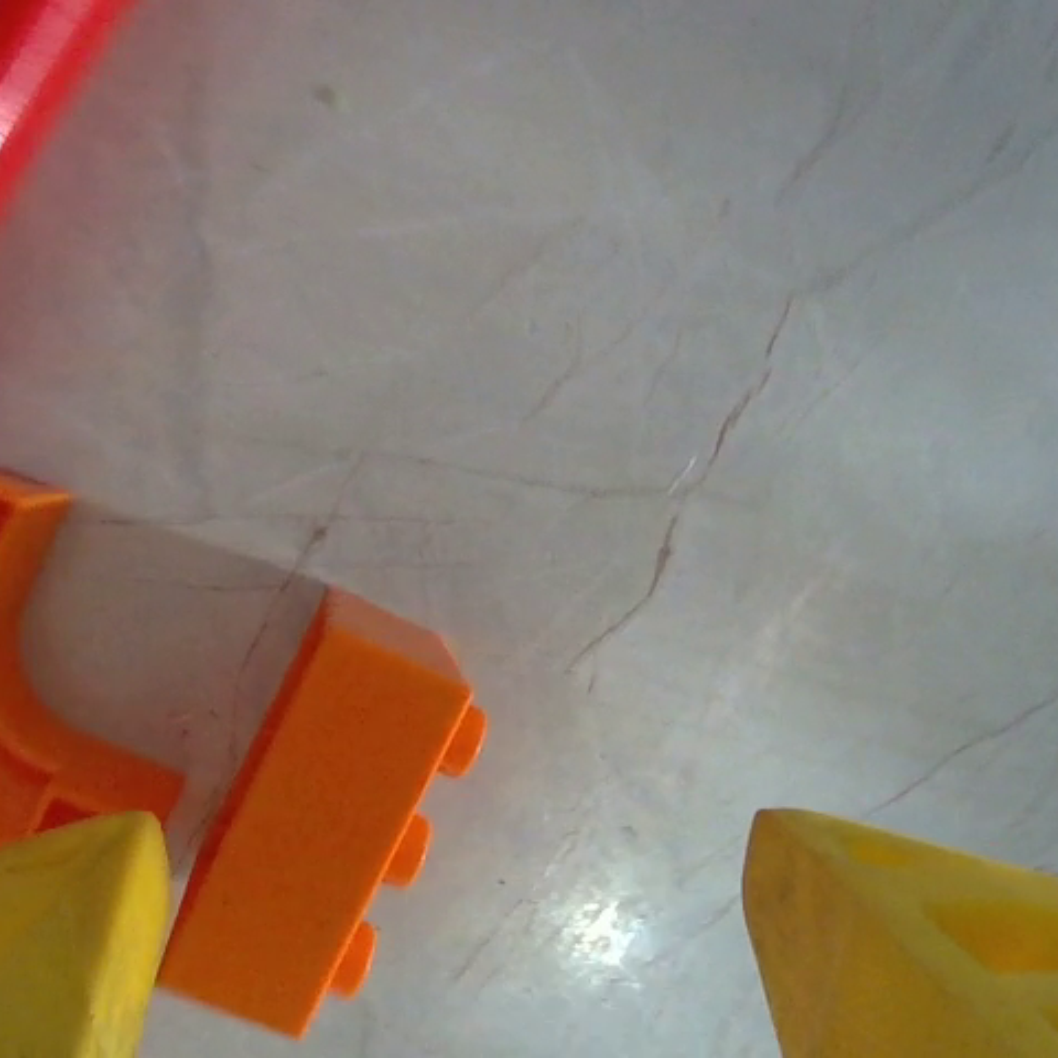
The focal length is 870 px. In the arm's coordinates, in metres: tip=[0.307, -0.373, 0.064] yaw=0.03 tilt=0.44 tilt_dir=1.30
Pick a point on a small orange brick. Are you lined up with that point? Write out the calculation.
Small orange brick: pixel (331, 847)
Spot straight below the gripper: (441, 820)
Offset right in the image ≈ -0.013 m
Offset up in the image ≈ -0.004 m
Image right, in the arm's axes = (cos(yaw), sin(yaw)) = (cos(0.03), sin(0.03)) = (1.000, 0.030)
Image up, in the arm's axes = (-sin(yaw), cos(yaw)) = (-0.030, 1.000)
Move = offset right · image right + offset up · image up = -0.013 · (1.000, 0.030) + (-0.004) · (-0.030, 1.000) = (-0.013, -0.004) m
Target = tip + move = (0.307, -0.373) + (-0.013, -0.004) = (0.294, -0.377) m
Length of the move = √((-0.013)² + (-0.004)²) = 0.014 m
Lined up (within 0.02 m)? 0.014 < 0.02, so yes
